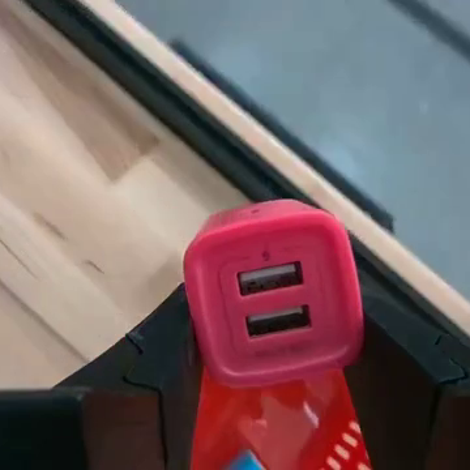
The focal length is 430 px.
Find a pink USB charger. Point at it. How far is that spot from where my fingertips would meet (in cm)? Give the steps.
Where the fingertips would meet: at (279, 304), depth ≈ 10.9 cm
Pink USB charger: at (270, 268), depth ≈ 8.8 cm
Ahead = object depth - fingertip depth = 8.8 - 10.9 = -2.1 cm
Right of the fingertips ≈ -0.4 cm
Down from the fingertips ≈ -1.1 cm
Distance = √(ahead² + right² + down²) = √((-2.1)² + (-0.4)² + (-1.1)²) = 2.4 cm
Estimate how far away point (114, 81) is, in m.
0.273
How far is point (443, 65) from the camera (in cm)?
113.2
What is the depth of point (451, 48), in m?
1.145
